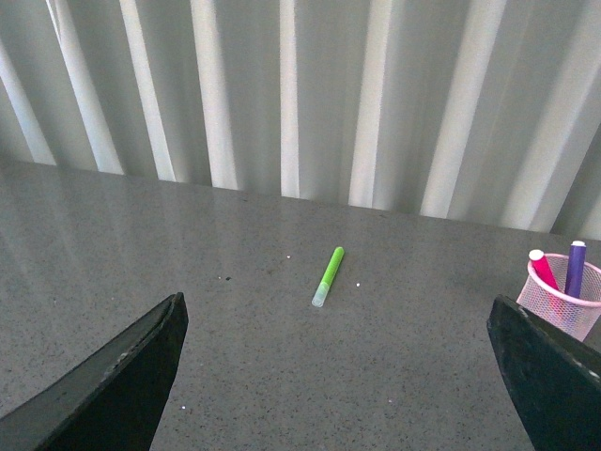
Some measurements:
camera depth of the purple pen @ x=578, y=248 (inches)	16.5
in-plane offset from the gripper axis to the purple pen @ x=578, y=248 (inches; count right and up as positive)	(+12.1, -6.2)
